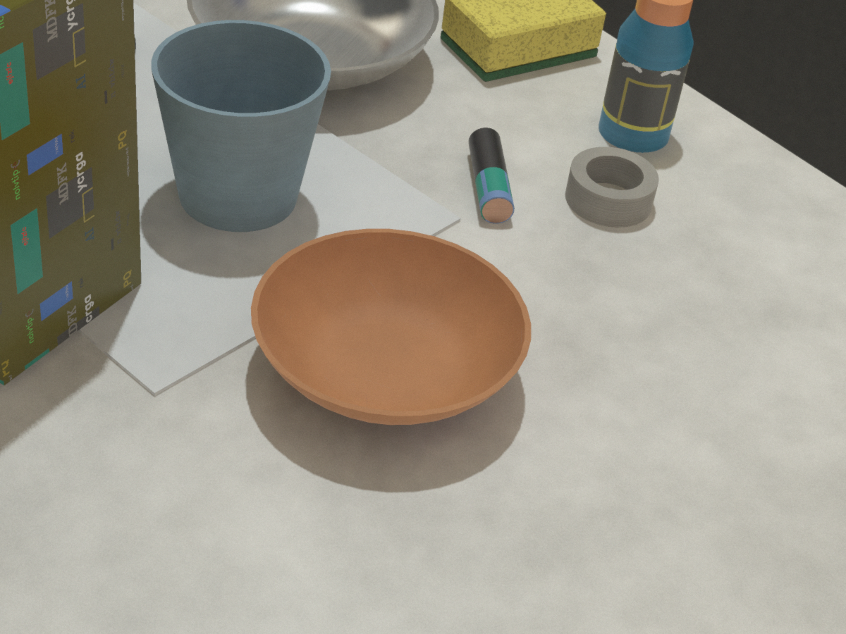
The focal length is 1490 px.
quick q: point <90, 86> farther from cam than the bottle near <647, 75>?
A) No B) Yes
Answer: A
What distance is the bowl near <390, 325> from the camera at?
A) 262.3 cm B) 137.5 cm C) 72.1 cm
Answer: C
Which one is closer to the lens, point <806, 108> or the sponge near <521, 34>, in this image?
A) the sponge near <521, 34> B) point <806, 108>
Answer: A
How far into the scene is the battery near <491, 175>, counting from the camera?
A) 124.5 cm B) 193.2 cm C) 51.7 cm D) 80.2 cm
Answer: D
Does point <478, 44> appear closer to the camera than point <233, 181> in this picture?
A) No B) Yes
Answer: A
